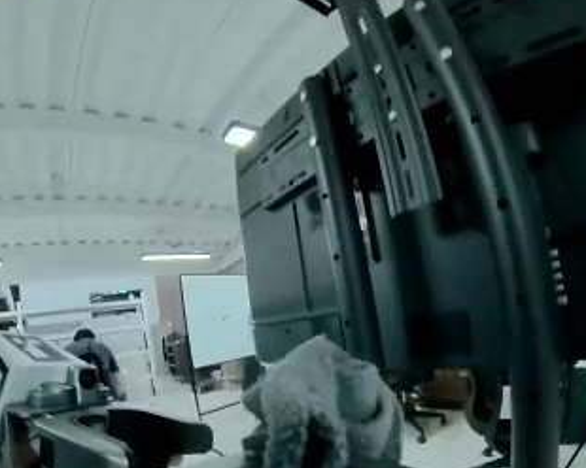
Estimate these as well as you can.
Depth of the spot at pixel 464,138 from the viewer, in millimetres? It's 292 millimetres away.
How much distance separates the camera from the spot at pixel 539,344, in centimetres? I'd say 20.3 centimetres.
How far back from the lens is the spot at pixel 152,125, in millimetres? Somewhere near 2410 millimetres.
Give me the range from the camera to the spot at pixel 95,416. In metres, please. Somewhere near 0.181 metres.
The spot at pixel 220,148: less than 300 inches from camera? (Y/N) Y
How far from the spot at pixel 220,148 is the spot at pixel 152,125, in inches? 26.5 inches or so.
